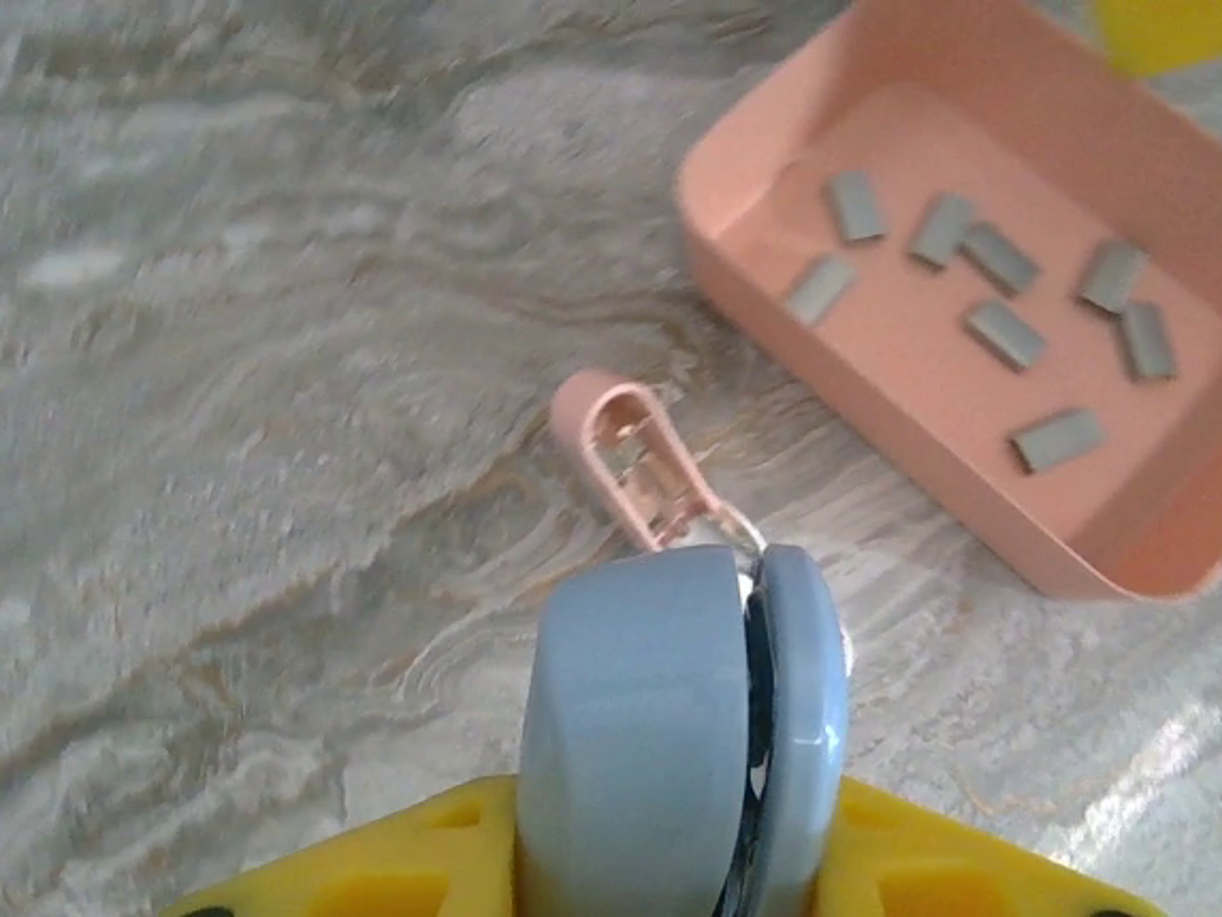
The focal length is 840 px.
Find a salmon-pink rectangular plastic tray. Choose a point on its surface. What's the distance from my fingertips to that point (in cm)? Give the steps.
Where the fingertips would meet: at (657, 828), depth ~ 9.3 cm
Salmon-pink rectangular plastic tray: at (969, 97), depth ~ 28.6 cm
Forward = object depth - fingertip depth = 28.6 - 9.3 = 19.3 cm
Right of the fingertips ~ 11.0 cm
Down from the fingertips ~ -17.8 cm
Distance = sqrt(forward**2 + right**2 + down**2) = sqrt(19.3**2 + 11.0**2 + (-17.8)**2) = 28.5 cm
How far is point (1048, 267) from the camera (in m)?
0.277
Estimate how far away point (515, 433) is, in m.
0.261
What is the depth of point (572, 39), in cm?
30.1
